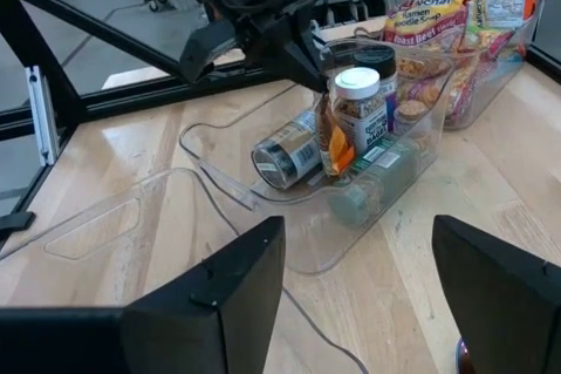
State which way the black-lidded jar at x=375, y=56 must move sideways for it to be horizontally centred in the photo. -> left
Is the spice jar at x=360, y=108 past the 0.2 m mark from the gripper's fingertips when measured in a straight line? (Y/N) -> Y
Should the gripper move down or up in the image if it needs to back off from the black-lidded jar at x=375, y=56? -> down
